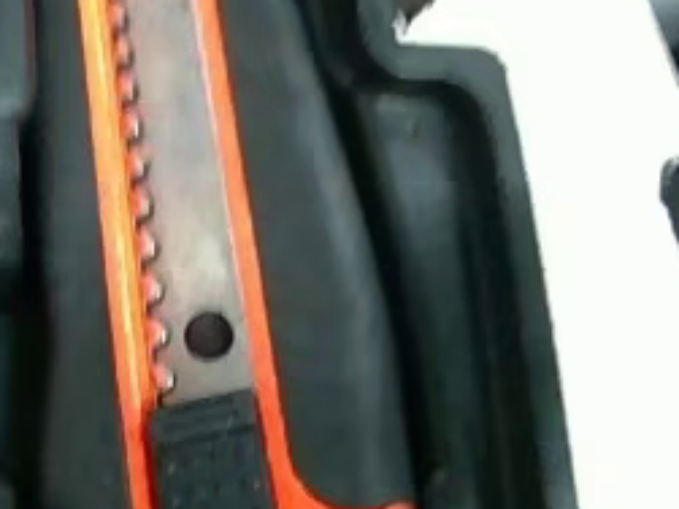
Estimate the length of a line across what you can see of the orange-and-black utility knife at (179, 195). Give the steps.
Physical size ≈ 3.3 cm
Edges: (39, 205), (350, 185)
Size in pixels = √((350 - 39)² + (205 - 185)²) = 312 px
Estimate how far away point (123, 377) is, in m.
0.11
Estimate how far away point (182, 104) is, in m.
0.12
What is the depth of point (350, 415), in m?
0.11
